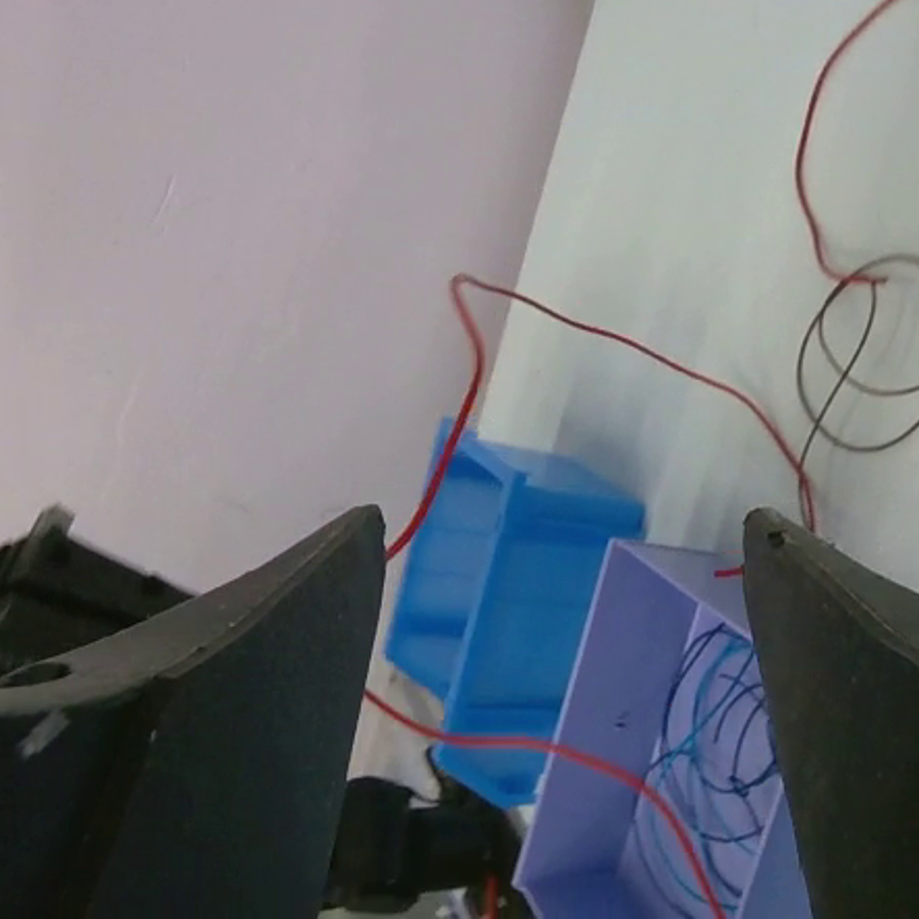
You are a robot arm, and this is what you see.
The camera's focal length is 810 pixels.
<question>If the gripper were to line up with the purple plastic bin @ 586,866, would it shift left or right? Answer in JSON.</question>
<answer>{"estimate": "right"}</answer>
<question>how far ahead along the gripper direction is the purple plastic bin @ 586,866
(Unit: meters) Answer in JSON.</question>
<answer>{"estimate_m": 0.024}</answer>
